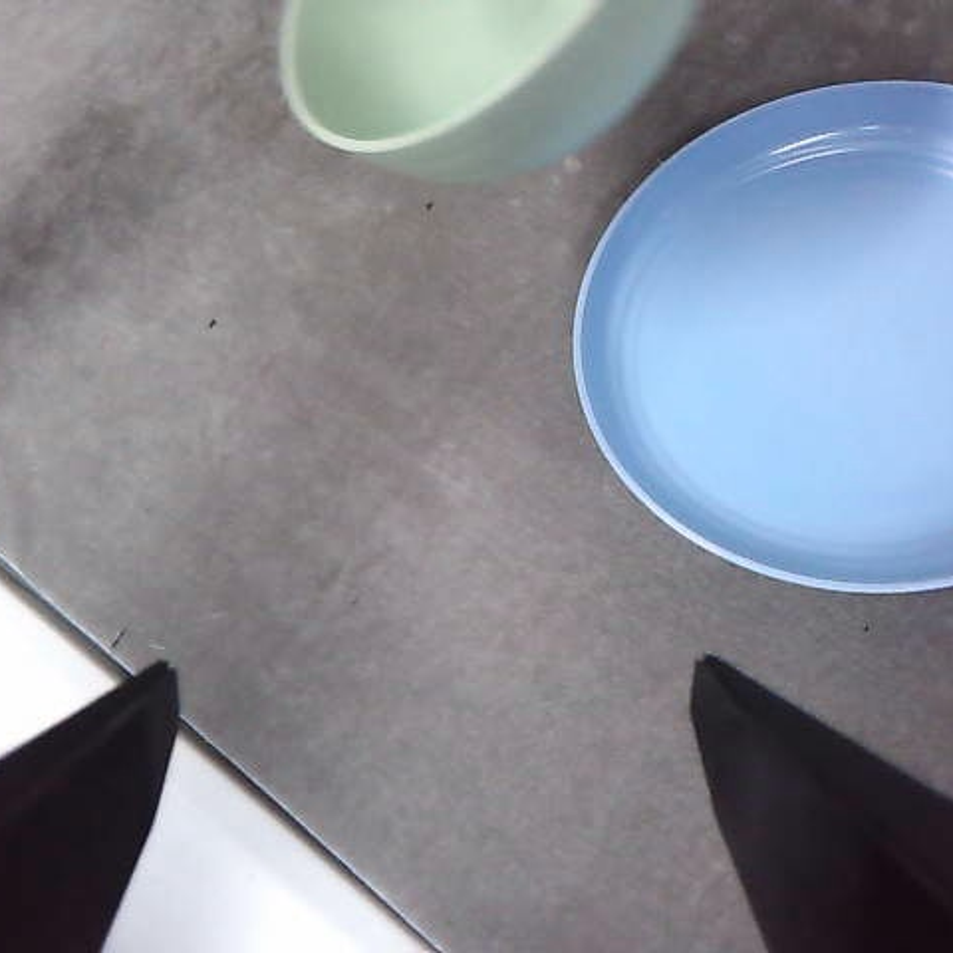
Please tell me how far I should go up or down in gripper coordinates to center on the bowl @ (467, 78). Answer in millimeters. The gripper should go 89 millimeters up.
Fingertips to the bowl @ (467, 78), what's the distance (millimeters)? Around 295 millimeters, I'd say.
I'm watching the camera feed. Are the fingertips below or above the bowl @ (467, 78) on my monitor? The fingertips appear below the bowl @ (467, 78) in the photo.
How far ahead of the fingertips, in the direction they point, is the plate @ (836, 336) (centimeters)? The plate @ (836, 336) is 23.5 centimeters ahead.
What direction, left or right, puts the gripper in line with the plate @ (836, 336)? My answer: right.
